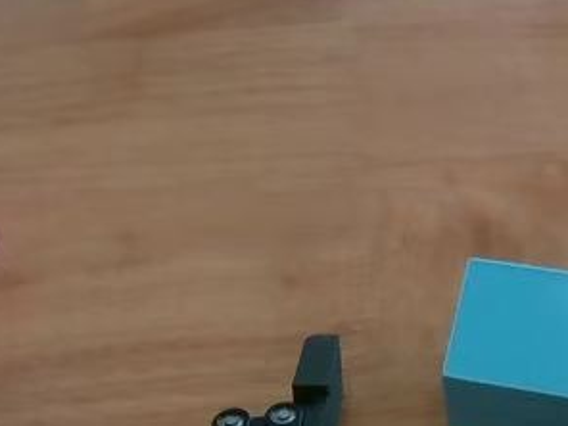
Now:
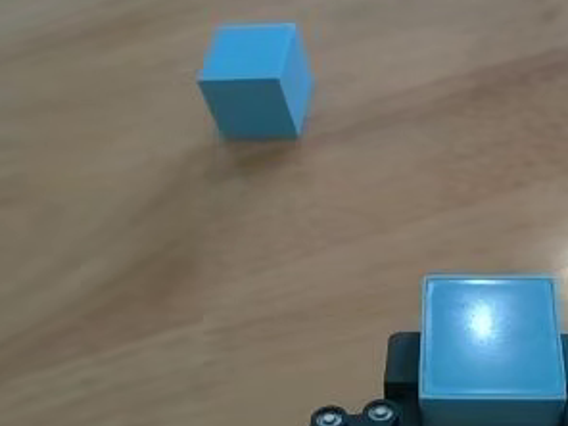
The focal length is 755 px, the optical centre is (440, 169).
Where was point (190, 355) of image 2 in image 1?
[328, 39]
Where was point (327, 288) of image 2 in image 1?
[445, 15]
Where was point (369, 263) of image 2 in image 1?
[483, 5]
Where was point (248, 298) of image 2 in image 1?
[380, 12]
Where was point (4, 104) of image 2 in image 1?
out of view
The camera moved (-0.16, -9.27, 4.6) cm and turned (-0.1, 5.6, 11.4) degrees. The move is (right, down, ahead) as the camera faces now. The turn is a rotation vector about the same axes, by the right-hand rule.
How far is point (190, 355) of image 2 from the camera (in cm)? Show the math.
Match in image 1: (328, 39)
Lens distortion: small
Corrected for the turn = (328, 39) rotated by (0.1, -5.6, -11.4) degrees = (227, 68)
Parallax in y = 68 − 355 = -287 px
Pixels from centre = 68 − 169 = -101 px
Depth = (focal length × move down − pixels from centre × move ahead) ÷ parallax = (755 × (-9.27) − (-101) × 4.6) ÷ (-287) = (-6998.85 − (-464.6)) ÷ (-287) = -6534.25 ÷ (-287) = 22.8 cm
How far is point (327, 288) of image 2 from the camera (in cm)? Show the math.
Match in image 1: (445, 15)
Lens distortion: small
Corrected for the turn = (445, 15) rotated by (0.1, -5.6, -11.4) degrees = (341, 22)
Parallax in y = 22 − 288 = -266 px
Pixels from centre = 22 − 169 = -147 px
Depth = (focal length × move down − pixels from centre × move ahead) ÷ parallax = (755 × (-9.27) − (-147) × 4.6) ÷ (-266) = (-6998.85 − (-676.2)) ÷ (-266) = -6322.65 ÷ (-266) = 23.8 cm
